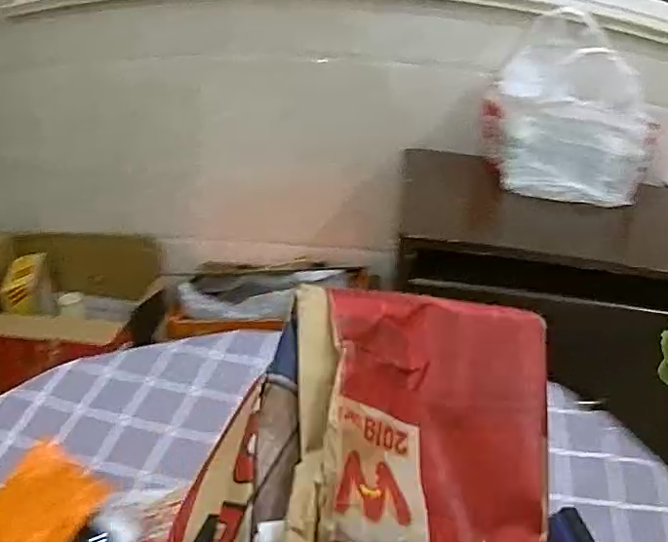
Input: What's the camera depth reading for pixel [508, 135]?
A) 0.433m
B) 1.835m
C) 0.892m
Output: C
Input: What's the depth to pixel [374, 435]?
A) 0.017m
B) 0.031m
C) 0.104m
D) 0.057m
Output: C
Input: Give me the depth of pixel [320, 95].
A) 1.093m
B) 8.583m
C) 2.172m
D) 4.318m
Output: A
Input: How far from the camera would you say pixel [314, 237] is?
A) 0.586m
B) 1.231m
Output: B
Input: Judging from the image, how far is pixel [508, 135] from pixel [314, 237]?
A) 0.868m
B) 0.265m
C) 0.479m
D) 1.572m
Output: C
